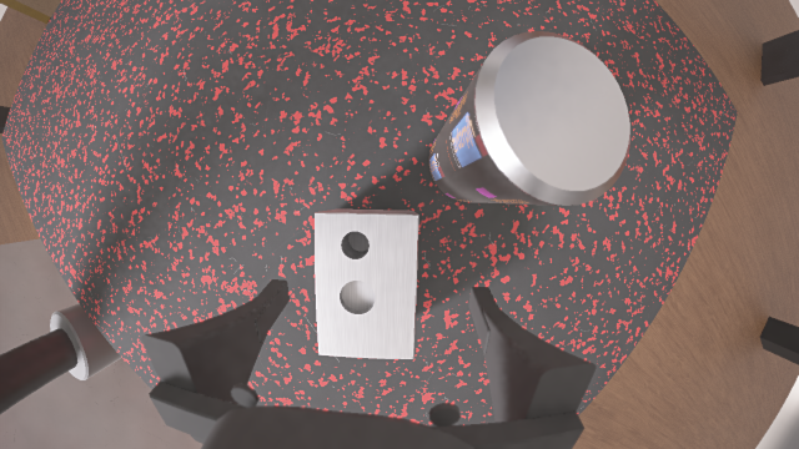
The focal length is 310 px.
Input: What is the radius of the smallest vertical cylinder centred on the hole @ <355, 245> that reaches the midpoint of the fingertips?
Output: around 2 cm
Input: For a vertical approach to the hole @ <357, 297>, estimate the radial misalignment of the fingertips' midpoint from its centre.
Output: around 2 cm
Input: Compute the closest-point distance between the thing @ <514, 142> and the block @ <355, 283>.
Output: around 2 cm
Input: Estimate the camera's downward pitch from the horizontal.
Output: around 86 deg
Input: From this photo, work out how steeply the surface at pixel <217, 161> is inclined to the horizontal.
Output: around 0 deg
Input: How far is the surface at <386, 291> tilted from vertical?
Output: around 90 deg
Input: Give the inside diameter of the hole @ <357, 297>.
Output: around 2 cm
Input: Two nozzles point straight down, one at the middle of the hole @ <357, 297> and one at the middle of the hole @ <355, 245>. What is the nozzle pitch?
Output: around 3 cm
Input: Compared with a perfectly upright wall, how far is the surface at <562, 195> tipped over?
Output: around 47 deg
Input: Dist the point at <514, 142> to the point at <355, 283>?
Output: around 11 cm
